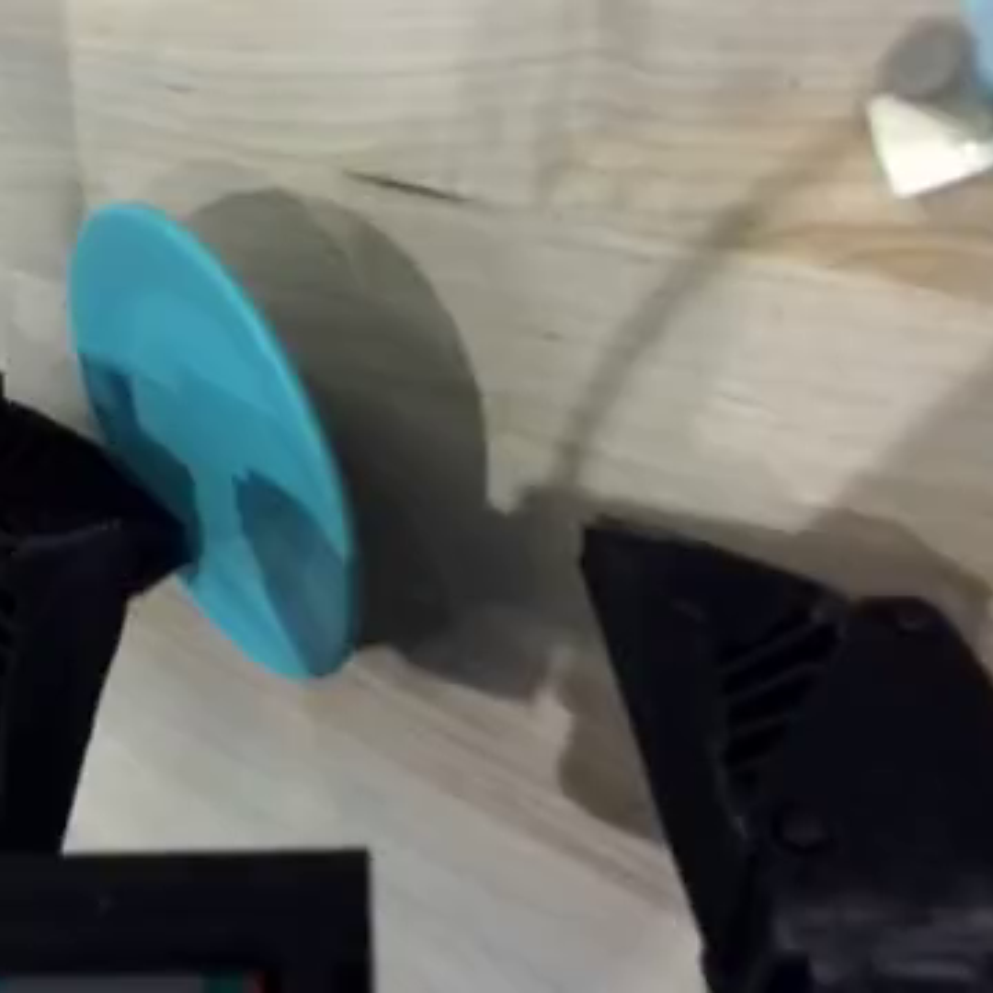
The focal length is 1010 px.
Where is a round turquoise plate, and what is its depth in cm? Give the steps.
Pixel: (211, 428)
Endpoints: (91, 215), (344, 659)
Apparent size = √((344 - 91)² + (659 - 215)²) = 511 px
Actual size ≈ 11.3 cm
Depth = focal length × actual size / apparent size = 1010 × 11.3 / 511 = 22.3 cm
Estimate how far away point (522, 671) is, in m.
0.225
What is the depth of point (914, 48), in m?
0.099
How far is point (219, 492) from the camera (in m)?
0.243
